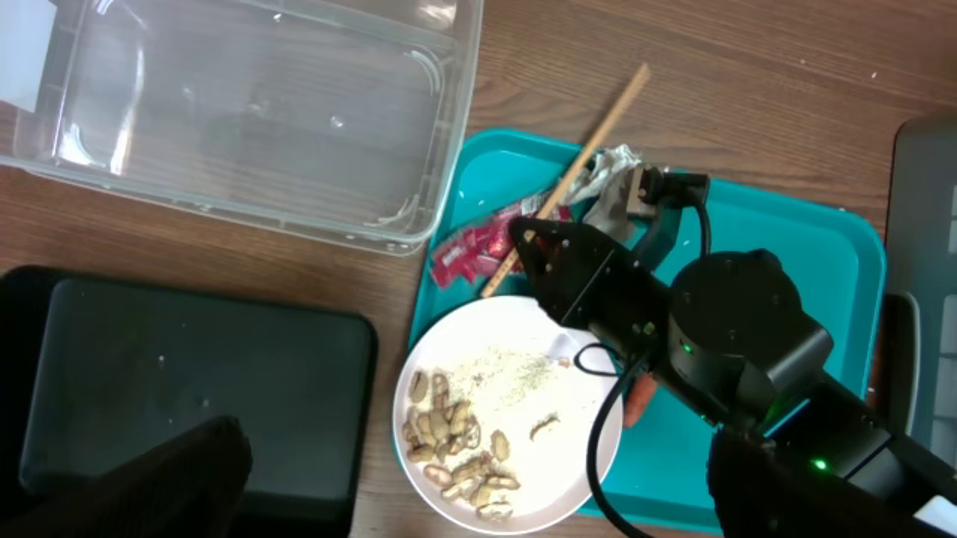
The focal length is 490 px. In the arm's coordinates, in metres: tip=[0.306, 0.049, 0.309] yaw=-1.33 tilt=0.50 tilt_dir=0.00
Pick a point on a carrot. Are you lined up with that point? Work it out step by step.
Carrot: pixel (636, 410)
Where the gripper would land: (429, 323)
Gap right in the picture ~ 0.174 m
Gap up in the picture ~ -0.074 m
Picture right, in the arm's axes = (cos(yaw), sin(yaw)) = (cos(-1.33), sin(-1.33)) = (0.238, -0.971)
Picture up, in the arm's axes = (-sin(yaw), cos(yaw)) = (0.971, 0.238)
Move = gap right * picture right + gap up * picture up = 0.174 * (0.238, -0.971) + (-0.074) * (0.971, 0.238) = (-0.030, -0.187) m
New position = tip + move = (0.306, 0.049) + (-0.030, -0.187) = (0.276, -0.138) m
Length of the move = sqrt((-0.030)**2 + (-0.187)**2) = 0.189 m
Lined up (within 0.02 m)? 0.189 >= 0.02, so no
